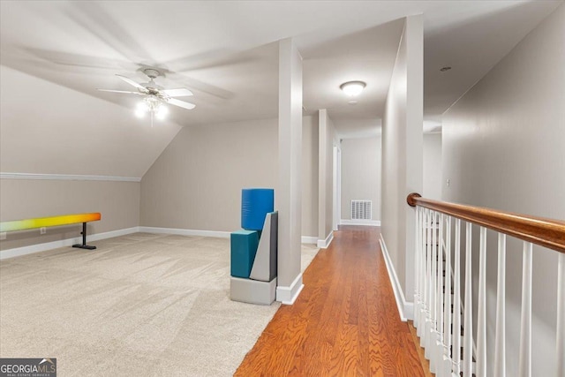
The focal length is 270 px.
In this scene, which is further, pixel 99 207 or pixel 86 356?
pixel 99 207

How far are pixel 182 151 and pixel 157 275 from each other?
3.23 metres

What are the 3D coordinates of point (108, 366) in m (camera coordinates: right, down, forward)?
(-1.00, 1.02, 1.56)

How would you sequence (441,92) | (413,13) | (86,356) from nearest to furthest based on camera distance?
(86,356) → (413,13) → (441,92)

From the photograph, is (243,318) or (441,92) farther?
(441,92)

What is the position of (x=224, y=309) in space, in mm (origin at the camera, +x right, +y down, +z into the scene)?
(-486, 1017, 2285)

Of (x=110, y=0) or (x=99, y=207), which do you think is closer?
(x=110, y=0)

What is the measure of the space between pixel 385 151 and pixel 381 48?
6.55 ft

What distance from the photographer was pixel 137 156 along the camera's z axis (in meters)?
5.41

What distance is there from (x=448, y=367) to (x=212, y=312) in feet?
5.48

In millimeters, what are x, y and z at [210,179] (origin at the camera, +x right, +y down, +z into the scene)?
(-1471, -180, 5555)

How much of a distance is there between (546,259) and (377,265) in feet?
5.90

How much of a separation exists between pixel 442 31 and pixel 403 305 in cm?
230

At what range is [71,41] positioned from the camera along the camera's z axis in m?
2.45

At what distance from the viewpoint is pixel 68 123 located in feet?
12.7

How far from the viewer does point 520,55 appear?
251 cm

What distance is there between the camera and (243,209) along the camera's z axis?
2.68 meters

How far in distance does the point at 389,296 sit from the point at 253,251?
1376 millimetres

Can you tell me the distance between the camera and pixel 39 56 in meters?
2.68

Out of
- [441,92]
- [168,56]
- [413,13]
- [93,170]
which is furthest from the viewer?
[93,170]

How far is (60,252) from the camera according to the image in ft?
13.6

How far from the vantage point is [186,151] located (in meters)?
5.70

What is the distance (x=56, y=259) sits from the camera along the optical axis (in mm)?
3756
